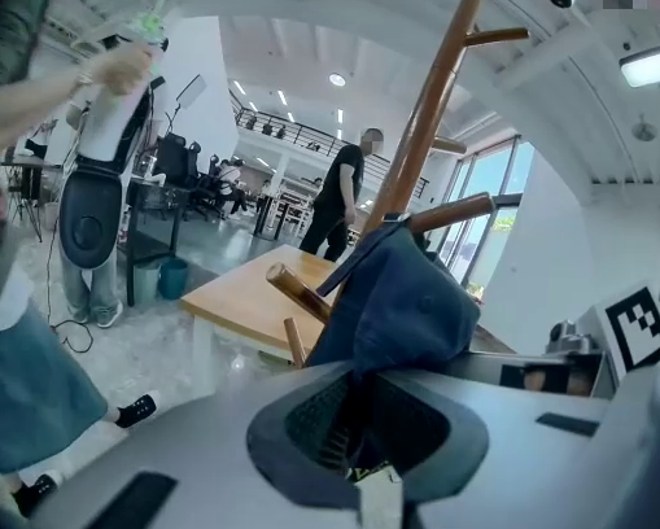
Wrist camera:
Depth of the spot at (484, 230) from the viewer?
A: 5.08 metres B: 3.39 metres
B
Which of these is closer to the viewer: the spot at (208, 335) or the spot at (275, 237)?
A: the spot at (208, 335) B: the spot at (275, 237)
A
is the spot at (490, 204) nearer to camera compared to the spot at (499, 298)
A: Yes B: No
A
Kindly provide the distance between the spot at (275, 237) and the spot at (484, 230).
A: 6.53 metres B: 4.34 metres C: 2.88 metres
B
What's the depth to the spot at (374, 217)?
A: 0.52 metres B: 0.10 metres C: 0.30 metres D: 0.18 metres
D
